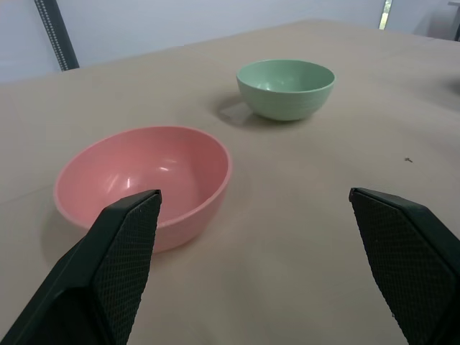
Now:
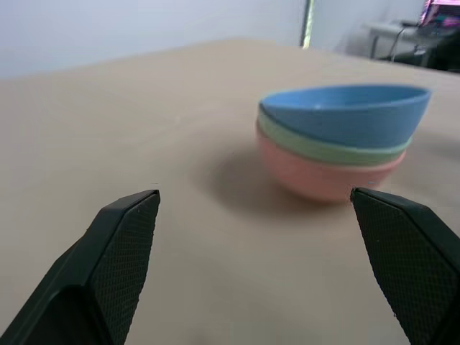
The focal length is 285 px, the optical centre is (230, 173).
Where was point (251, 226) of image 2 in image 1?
[339, 181]
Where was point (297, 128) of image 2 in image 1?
moved
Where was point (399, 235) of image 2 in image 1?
on the gripper
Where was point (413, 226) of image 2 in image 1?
on the gripper
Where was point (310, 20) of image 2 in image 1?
out of view
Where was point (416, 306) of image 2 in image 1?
on the gripper
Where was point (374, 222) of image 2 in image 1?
on the gripper
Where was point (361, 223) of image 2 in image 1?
on the gripper
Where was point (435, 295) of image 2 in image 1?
on the gripper
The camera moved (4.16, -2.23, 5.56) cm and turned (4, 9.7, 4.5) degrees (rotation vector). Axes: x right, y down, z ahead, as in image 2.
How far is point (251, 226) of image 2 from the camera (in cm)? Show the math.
Match in image 1: (339, 181)
Lens distortion: small
Without the rotation = (339, 181) rotated by (-4, -9.7, -4.5) degrees = (288, 194)
Disparity in x = 288 − 251 = 37 px
Pixels from centre = 288 − 230 = 58 px
Depth = (focal length × move right − pixels from centre × move ahead) / disparity = (285 × 4.16 − 58 × 5.56) / 37 = (1185.6 − 322.48) / 37 = 863.12 / 37 = 23.3 cm
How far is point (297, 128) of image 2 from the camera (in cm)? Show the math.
Match in image 1: it moved, so can't triangulate
Estimated depth ≈ 20.3 cm
